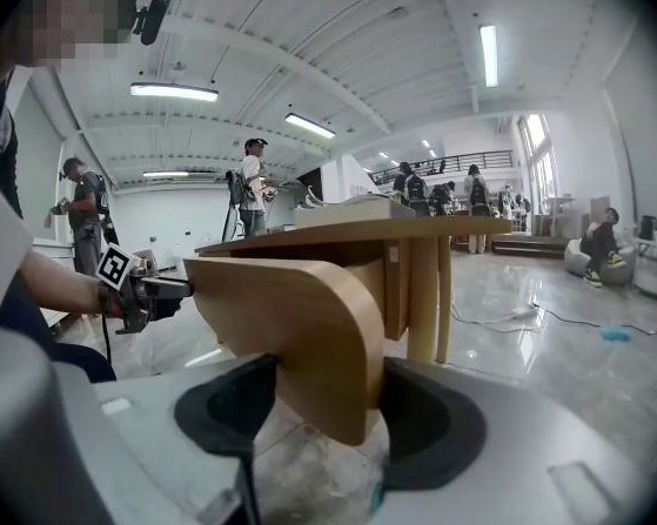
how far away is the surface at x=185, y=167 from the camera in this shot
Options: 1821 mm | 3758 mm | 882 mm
3758 mm
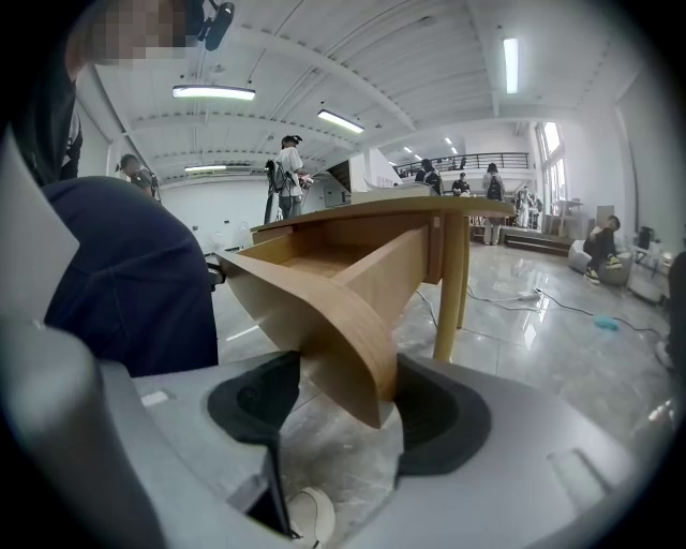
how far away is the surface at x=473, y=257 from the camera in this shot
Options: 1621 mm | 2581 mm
1621 mm
